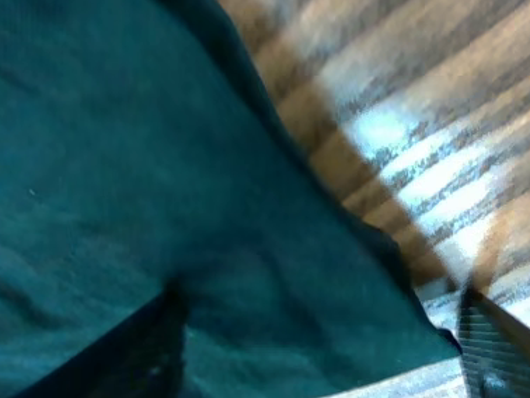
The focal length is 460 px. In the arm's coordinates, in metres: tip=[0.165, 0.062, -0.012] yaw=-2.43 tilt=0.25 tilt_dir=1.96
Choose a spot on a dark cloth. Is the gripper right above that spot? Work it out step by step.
Dark cloth: at (100, 178)
Where the gripper would land: (330, 311)
Error right in the image ≈ -0.039 m
Error up in the image ≈ 0.034 m
Image right, in the arm's axes = (cos(yaw), sin(yaw)) = (cos(-2.43), sin(-2.43)) = (-0.757, -0.653)
Image up, in the arm's axes = (-sin(yaw), cos(yaw)) = (0.653, -0.757)
Move = error right × image right + error up × image up = -0.039 × (-0.757, -0.653) + 0.034 × (0.653, -0.757) = (0.052, 0.000) m
New position = tip + move = (0.165, 0.062) + (0.052, 0.000) = (0.217, 0.062) m
Length of the move = √(0.052² + 0.000²) = 0.052 m
Lined up (within 0.02 m)? 0.052 ≥ 0.02, so no
